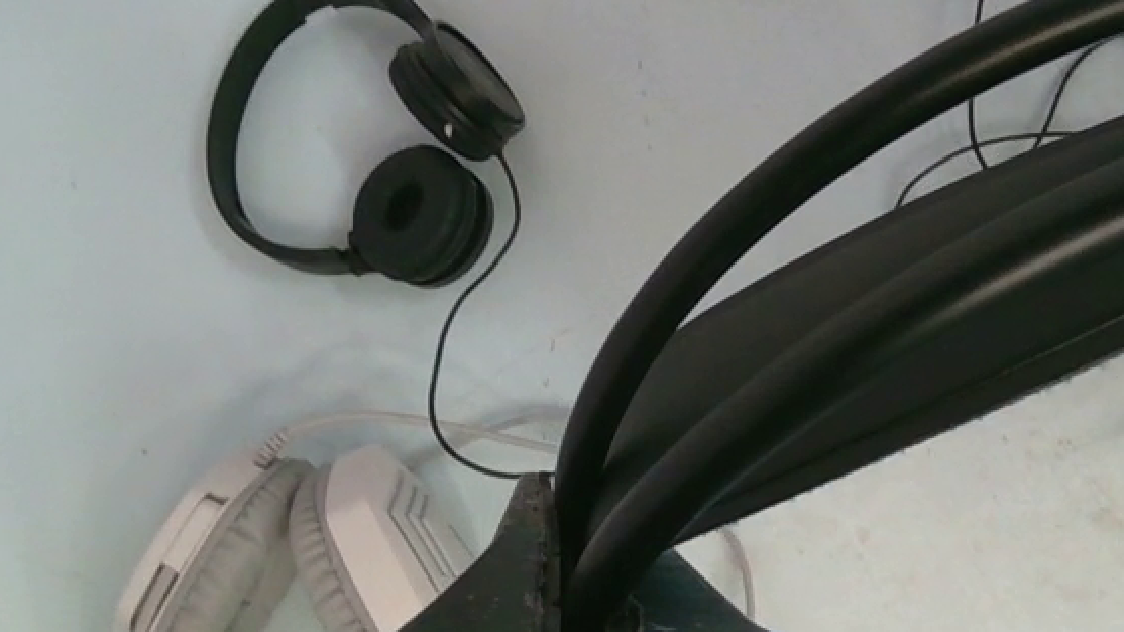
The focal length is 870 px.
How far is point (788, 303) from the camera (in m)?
0.109
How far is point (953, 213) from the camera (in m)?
0.102
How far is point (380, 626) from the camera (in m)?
0.342
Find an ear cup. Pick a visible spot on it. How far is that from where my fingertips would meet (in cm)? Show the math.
Where the fingertips would meet: at (587, 489), depth: about 14.9 cm
Ear cup: at (426, 206), depth: about 41.9 cm
Forward = object depth - fingertip depth = 41.9 - 14.9 = 27.0 cm
Right of the fingertips: about -8.2 cm
Down from the fingertips: about -10.4 cm
Distance = sqrt(forward^2 + right^2 + down^2) = sqrt(27.0^2 + (-8.2)^2 + (-10.4)^2) = 30.1 cm
